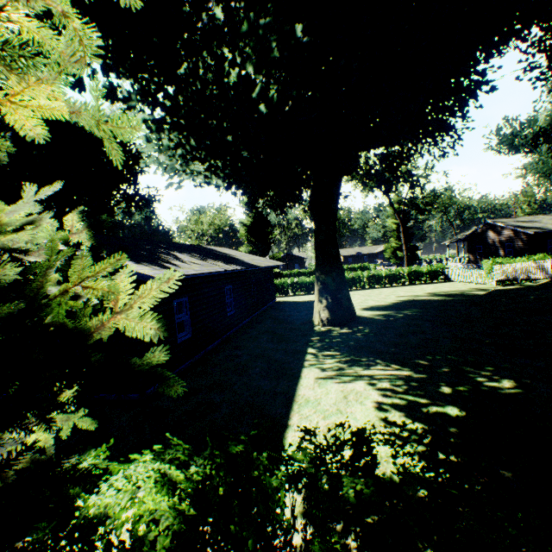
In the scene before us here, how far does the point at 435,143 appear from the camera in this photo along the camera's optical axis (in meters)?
20.3

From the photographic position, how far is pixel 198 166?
1116cm

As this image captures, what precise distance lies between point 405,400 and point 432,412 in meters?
0.69

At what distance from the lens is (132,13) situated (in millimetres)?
6953

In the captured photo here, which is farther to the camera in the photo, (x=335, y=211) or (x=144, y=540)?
(x=335, y=211)

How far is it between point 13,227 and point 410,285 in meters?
31.8

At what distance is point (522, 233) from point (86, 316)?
41654 mm

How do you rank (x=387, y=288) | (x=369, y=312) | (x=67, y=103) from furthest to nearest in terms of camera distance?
1. (x=387, y=288)
2. (x=369, y=312)
3. (x=67, y=103)

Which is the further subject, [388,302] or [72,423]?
[388,302]

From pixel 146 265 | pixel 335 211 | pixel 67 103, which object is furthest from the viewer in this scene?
pixel 335 211

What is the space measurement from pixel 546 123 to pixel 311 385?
34.9 meters

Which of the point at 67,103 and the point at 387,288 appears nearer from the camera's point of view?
the point at 67,103

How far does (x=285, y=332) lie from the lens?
576 inches

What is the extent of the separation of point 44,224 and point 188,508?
308cm

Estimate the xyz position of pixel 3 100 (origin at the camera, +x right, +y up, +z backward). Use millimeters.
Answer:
(-1341, 865, -1360)

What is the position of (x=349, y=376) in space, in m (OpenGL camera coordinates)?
(2.27, -3.09, -8.48)

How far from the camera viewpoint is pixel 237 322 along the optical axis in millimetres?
16484

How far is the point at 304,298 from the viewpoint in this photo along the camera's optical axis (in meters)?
27.2

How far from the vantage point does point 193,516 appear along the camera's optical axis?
7.27 ft

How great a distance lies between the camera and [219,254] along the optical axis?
18812 mm

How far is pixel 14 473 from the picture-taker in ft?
8.74

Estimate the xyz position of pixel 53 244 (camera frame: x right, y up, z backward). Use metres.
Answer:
(-1.37, 0.19, -1.70)

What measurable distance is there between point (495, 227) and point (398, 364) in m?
36.3
